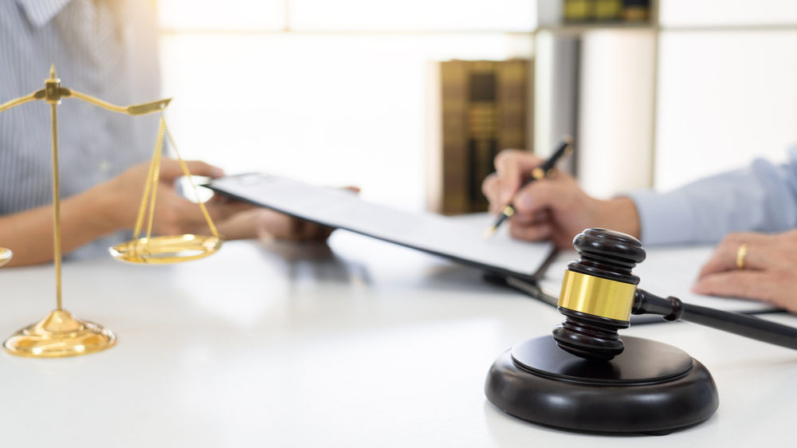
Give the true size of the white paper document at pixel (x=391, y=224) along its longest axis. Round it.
approx. 0.27 m
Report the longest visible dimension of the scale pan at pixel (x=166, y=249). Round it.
approx. 0.08 m
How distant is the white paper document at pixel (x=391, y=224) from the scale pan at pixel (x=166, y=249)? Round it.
approx. 0.18 m
